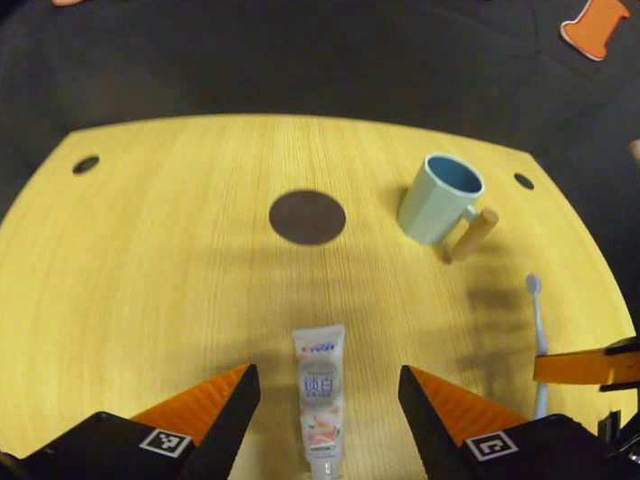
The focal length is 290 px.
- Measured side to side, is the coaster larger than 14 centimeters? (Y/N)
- N
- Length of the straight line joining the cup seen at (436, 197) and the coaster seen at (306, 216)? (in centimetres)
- Around 14.3 centimeters, point to point.
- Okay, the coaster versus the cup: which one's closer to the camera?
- The cup is closer.
